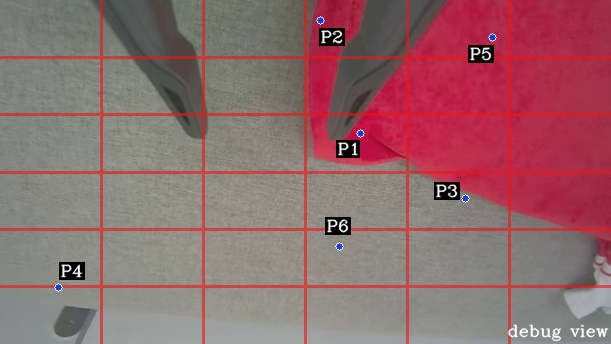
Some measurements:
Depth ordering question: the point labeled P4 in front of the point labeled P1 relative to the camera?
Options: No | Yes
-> No
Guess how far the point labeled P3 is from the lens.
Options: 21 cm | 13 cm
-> 21 cm
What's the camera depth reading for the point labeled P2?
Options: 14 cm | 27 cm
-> 14 cm
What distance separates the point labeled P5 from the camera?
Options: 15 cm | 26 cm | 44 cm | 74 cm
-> 15 cm
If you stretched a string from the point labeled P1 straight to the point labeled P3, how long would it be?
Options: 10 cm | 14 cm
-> 10 cm
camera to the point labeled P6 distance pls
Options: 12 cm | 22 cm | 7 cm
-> 22 cm
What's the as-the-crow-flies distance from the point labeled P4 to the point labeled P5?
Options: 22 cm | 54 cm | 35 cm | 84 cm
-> 35 cm
